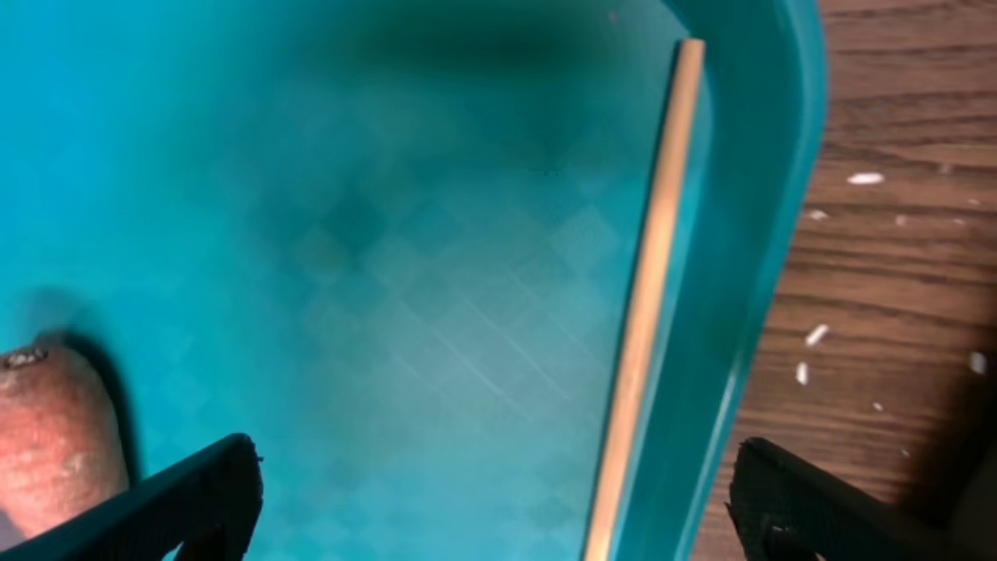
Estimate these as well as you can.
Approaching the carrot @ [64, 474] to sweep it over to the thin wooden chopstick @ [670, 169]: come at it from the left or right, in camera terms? Left.
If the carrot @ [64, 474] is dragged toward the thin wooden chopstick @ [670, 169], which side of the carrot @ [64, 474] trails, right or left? Left.
